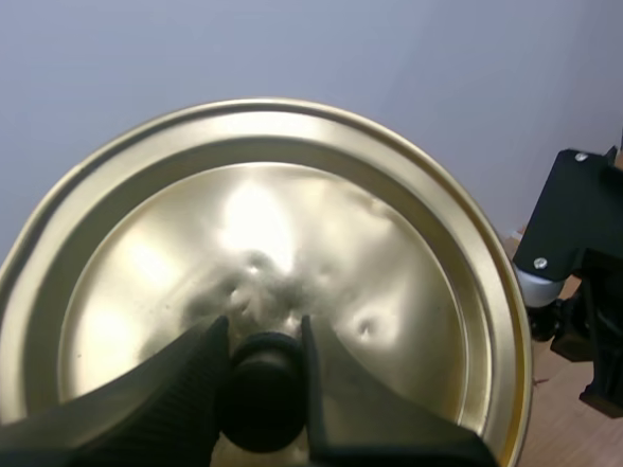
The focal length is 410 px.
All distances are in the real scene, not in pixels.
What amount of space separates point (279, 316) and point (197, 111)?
0.075m

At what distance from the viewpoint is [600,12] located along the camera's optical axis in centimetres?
52.8

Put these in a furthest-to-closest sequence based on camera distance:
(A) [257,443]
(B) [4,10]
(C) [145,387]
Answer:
(B) [4,10] → (A) [257,443] → (C) [145,387]

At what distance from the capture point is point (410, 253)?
0.471ft

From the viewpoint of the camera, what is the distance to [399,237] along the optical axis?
14.4cm

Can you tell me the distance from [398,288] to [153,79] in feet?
0.900

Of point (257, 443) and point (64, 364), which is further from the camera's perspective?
point (64, 364)

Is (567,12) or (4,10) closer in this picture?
(4,10)

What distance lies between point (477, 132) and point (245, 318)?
0.469 m

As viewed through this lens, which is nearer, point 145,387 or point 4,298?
point 145,387

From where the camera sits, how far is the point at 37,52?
0.279 metres

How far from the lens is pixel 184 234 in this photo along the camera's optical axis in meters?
0.143

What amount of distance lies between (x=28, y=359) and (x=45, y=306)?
1.8cm

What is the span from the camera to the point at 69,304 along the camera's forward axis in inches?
5.55

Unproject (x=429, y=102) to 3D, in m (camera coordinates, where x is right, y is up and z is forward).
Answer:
(0.132, 0.148, 0.460)

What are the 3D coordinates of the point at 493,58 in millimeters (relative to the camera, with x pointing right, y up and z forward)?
(212, 205, 477)

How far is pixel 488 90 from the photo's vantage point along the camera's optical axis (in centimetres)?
49.4

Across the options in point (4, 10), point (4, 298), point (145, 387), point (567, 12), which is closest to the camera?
point (145, 387)

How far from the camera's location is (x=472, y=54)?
0.460 metres

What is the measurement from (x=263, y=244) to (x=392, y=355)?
58 mm

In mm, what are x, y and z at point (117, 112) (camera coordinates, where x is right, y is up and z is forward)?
(-152, 95, 318)

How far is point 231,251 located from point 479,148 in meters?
0.472

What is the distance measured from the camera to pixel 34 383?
134mm
